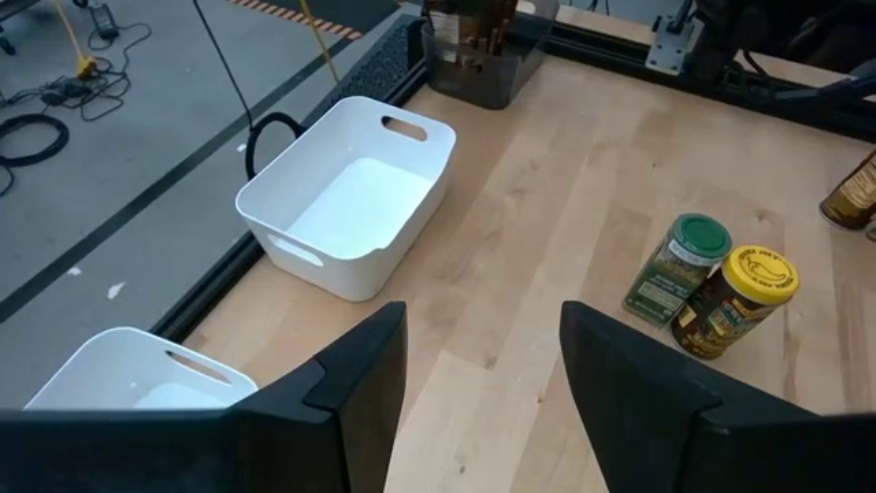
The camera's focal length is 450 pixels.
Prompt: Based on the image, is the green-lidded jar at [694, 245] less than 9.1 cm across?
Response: yep

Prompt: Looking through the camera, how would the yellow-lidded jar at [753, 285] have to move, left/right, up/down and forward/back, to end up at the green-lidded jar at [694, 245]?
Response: 3.1 cm left, 2.9 cm up, 2.2 cm forward

